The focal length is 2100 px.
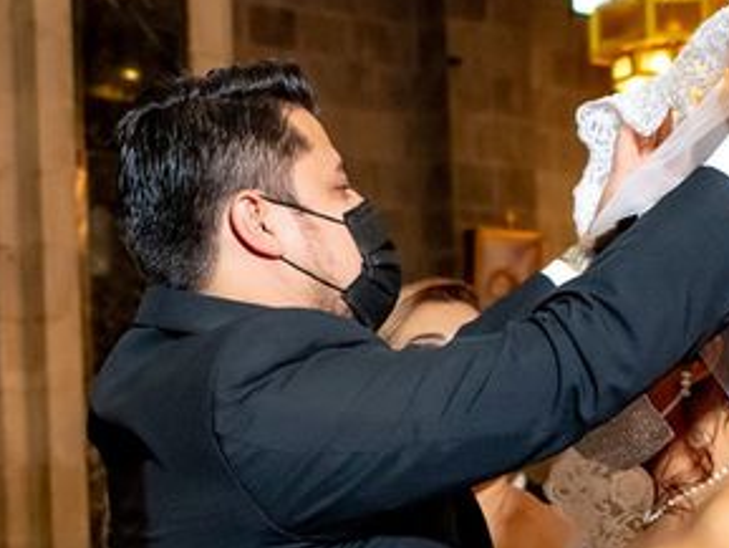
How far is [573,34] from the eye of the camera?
15578 millimetres

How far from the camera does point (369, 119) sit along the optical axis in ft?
47.6

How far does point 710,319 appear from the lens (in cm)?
208

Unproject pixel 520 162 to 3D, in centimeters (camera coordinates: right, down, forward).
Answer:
(111, -79, 1484)

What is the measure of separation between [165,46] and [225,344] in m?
6.11

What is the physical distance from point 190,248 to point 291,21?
12105 mm

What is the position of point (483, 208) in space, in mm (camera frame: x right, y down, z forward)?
(822, -456, 14560)

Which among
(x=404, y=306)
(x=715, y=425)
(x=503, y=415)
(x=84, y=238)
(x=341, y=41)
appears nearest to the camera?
(x=503, y=415)

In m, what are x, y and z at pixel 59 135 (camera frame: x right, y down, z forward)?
(-1.12, -0.51, 7.88)

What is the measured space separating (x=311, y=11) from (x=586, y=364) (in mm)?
12490

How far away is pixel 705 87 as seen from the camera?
273 cm

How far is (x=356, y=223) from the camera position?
7.79ft

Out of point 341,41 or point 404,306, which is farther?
point 341,41

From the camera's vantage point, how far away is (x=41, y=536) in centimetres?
791

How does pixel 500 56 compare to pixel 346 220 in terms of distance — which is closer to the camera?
pixel 346 220

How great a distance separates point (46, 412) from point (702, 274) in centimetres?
598

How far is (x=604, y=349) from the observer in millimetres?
2046

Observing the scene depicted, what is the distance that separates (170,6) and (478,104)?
6667mm

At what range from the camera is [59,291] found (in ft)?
25.8

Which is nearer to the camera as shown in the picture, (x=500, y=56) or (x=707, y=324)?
(x=707, y=324)

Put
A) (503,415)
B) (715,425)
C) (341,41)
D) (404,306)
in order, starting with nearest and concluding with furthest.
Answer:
(503,415), (715,425), (404,306), (341,41)

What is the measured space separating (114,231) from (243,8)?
6.18 m

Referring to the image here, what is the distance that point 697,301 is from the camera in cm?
207
